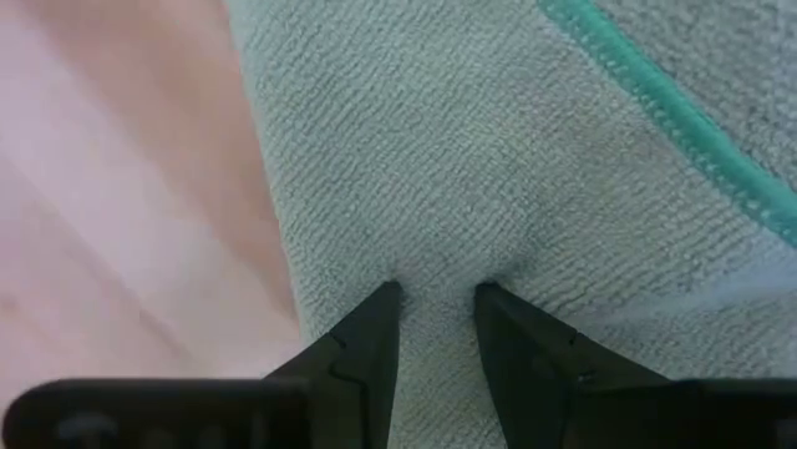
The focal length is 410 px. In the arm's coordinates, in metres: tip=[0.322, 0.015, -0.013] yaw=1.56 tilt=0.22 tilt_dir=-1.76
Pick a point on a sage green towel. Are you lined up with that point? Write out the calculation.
Sage green towel: pixel (435, 270)
Spot straight below the gripper: (439, 296)
Gap right in the picture: about -0.001 m
Gap up in the picture: about 0.009 m
Picture right, in the arm's axes = (cos(yaw), sin(yaw)) = (cos(1.56), sin(1.56)) = (0.011, 1.000)
Picture up, in the arm's axes = (-sin(yaw), cos(yaw)) = (-1.000, 0.011)
Move = gap right * picture right + gap up * picture up = -0.001 * (0.011, 1.000) + 0.009 * (-1.000, 0.011) = (-0.009, -0.001) m
Target = tip + move = (0.322, 0.015) + (-0.009, -0.001) = (0.313, 0.014) m
Length of the move = sqrt((-0.009)^2 + (-0.001)^2) = 0.009 m
Lined up (within 0.02 m)? 0.009 < 0.02, so yes
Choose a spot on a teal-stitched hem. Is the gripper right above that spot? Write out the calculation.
Teal-stitched hem: pixel (659, 106)
Spot straight below the gripper: (439, 296)
Gap right in the picture: about 0.044 m
Gap up in the picture: about 0.049 m
Picture right, in the arm's axes = (cos(yaw), sin(yaw)) = (cos(1.56), sin(1.56)) = (0.011, 1.000)
Picture up, in the arm's axes = (-sin(yaw), cos(yaw)) = (-1.000, 0.011)
Move = gap right * picture right + gap up * picture up = 0.044 * (0.011, 1.000) + 0.049 * (-1.000, 0.011) = (-0.049, 0.045) m
Target = tip + move = (0.322, 0.015) + (-0.049, 0.045) = (0.273, 0.060) m
Length of the move = sqrt((-0.049)^2 + 0.045^2) = 0.067 m
Lined up (within 0.02 m)? 0.067 >= 0.02, so no
